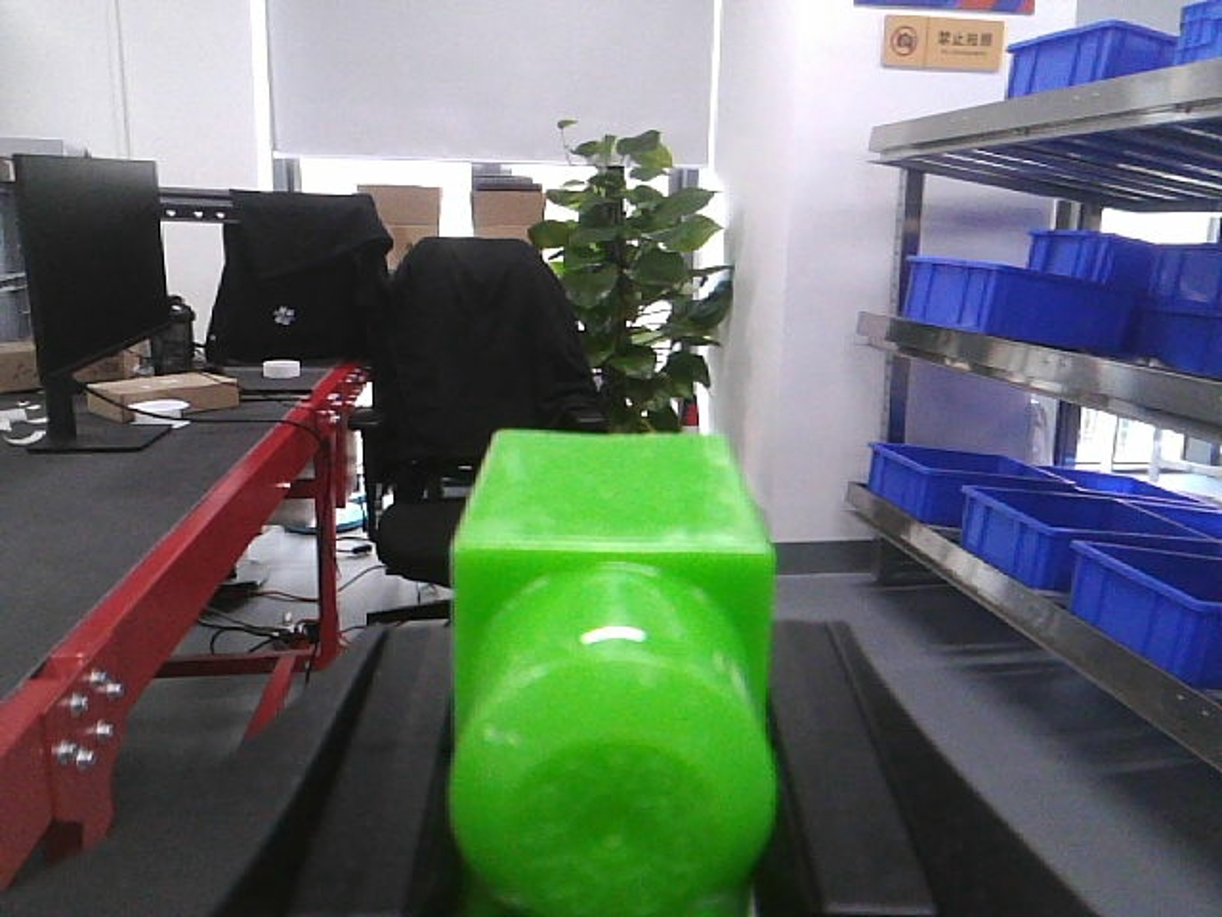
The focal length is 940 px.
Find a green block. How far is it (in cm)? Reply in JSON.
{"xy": [611, 767], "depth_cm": 7.9}
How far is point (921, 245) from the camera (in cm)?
293.0
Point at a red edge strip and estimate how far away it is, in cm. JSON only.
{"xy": [174, 574], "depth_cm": 103.6}
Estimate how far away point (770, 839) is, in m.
0.082
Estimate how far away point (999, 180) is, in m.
2.822
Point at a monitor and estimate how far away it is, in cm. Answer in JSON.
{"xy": [86, 270], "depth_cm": 144.7}
